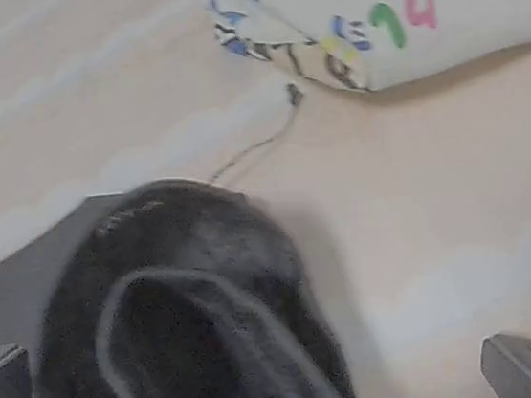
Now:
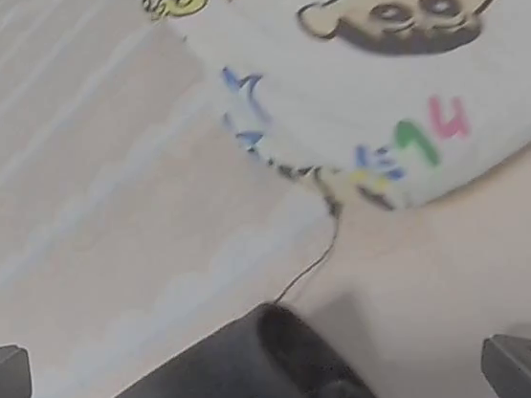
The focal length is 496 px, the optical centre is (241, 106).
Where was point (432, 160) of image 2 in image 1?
[399, 41]
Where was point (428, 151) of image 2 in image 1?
[396, 33]
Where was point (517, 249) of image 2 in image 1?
[461, 151]
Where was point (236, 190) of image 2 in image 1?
[203, 79]
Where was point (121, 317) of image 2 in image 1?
[62, 183]
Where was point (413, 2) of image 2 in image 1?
out of view
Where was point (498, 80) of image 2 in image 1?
out of view
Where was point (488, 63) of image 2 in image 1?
out of view
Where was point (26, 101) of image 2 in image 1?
out of view
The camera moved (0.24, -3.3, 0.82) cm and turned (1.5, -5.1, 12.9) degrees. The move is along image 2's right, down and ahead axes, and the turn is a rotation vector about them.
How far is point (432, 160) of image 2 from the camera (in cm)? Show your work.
Match in image 1: (399, 41)
Lens distortion: too large to triangulate
Estimated depth ≈ 10.2 cm
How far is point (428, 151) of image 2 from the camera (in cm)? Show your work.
Match in image 1: (396, 33)
Lens distortion: too large to triangulate
Estimated depth ≈ 10.2 cm
